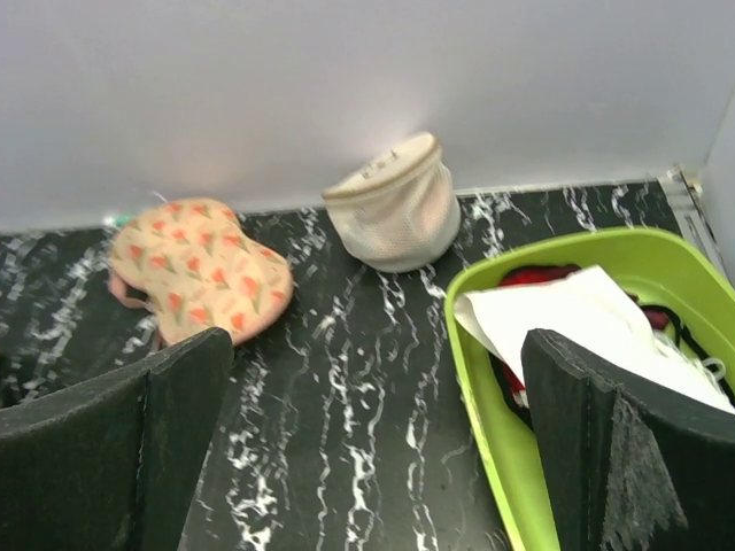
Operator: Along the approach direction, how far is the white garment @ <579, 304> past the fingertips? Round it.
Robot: Something like 19 cm.
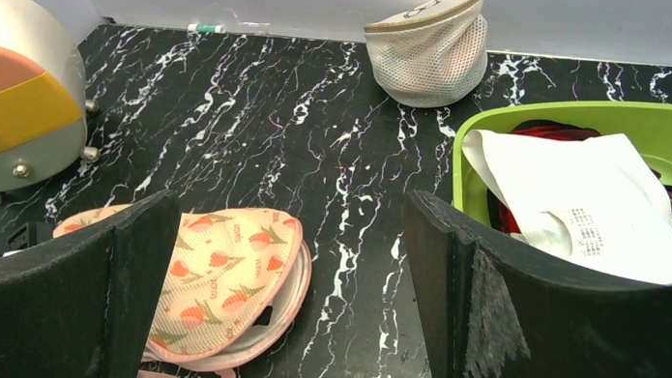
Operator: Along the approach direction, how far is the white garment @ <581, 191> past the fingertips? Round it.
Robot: Something like 11 cm.
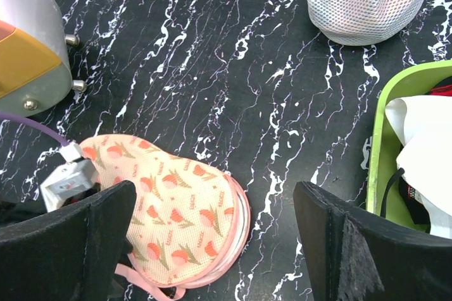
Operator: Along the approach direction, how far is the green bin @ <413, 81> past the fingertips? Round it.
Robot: Something like 19 cm.
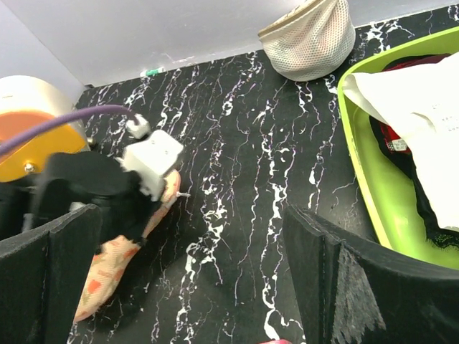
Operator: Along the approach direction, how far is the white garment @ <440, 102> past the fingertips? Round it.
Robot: Something like 19 cm.
